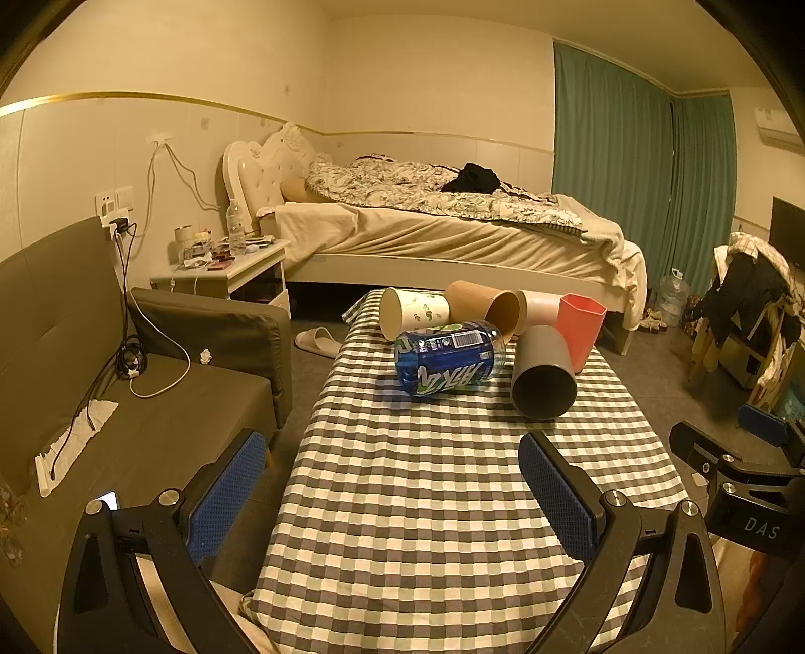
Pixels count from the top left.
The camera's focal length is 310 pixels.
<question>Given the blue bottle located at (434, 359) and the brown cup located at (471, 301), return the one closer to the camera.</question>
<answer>the blue bottle</answer>
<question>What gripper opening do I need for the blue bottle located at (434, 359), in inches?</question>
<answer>about 2.6 inches</answer>
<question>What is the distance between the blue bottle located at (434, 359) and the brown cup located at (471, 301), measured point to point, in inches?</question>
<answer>about 5.5 inches</answer>
